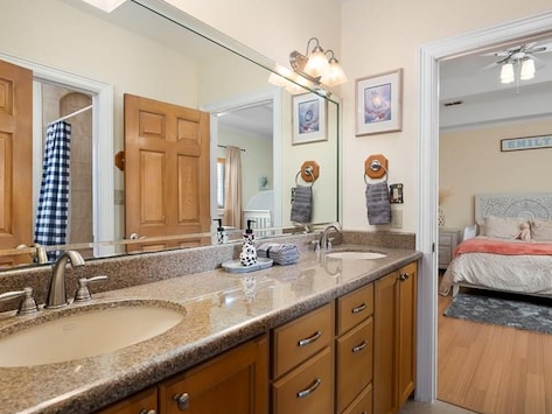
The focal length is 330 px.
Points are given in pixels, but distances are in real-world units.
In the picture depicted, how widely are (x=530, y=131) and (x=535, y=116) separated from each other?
0.28 m

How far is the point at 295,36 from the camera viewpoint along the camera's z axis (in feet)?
6.56

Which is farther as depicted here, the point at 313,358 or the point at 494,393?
the point at 494,393

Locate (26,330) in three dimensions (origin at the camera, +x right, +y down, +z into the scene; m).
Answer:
(-0.59, 0.30, 0.80)

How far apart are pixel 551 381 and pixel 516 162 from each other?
13.6 ft

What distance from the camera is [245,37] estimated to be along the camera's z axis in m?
1.66

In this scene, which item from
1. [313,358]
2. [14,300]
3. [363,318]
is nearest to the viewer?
[14,300]

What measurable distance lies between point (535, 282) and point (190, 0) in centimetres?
419

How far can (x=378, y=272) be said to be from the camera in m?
1.41

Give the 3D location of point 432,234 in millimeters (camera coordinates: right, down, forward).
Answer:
(967, 173, 1988)

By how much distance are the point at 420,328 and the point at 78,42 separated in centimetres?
218

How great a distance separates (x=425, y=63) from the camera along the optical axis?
1.97 m

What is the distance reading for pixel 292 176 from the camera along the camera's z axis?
2131mm

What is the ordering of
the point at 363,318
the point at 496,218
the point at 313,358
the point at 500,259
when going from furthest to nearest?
the point at 496,218
the point at 500,259
the point at 363,318
the point at 313,358

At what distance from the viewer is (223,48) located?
5.06ft

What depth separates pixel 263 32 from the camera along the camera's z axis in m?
1.77

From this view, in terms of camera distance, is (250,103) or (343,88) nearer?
(250,103)

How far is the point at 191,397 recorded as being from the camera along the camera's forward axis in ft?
2.27

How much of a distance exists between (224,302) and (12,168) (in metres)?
0.71

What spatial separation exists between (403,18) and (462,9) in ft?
1.12

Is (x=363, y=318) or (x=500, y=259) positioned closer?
(x=363, y=318)

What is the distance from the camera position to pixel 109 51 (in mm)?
1177

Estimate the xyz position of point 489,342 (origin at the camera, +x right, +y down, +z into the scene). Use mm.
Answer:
(1785, 1130, 2662)
